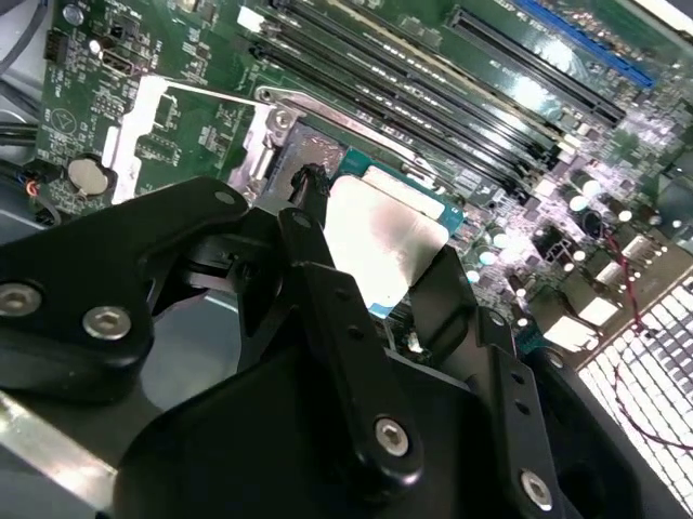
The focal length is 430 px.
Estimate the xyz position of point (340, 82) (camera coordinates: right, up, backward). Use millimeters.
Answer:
(-2, 79, -194)

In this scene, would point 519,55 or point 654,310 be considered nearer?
point 519,55

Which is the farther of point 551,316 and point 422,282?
point 551,316

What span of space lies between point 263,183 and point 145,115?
0.069 metres

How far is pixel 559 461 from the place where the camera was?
0.099m

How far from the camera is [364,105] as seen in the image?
0.652 feet

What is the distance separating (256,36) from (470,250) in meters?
0.152

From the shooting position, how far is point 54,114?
0.209 metres

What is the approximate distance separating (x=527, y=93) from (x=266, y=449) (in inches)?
7.55

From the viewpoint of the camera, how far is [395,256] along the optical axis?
6.04 inches

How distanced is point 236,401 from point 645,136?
226mm

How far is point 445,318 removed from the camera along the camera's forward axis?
5.32 inches

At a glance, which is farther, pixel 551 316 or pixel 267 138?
pixel 551 316

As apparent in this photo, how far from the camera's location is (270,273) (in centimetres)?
11.0

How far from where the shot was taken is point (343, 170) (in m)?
0.140

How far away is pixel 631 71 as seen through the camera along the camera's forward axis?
0.185 meters

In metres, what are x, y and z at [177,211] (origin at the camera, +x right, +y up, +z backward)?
(-0.037, 0.010, -0.094)

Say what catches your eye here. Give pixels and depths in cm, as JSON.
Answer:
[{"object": "cpu", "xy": [384, 239], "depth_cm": 14.9}]
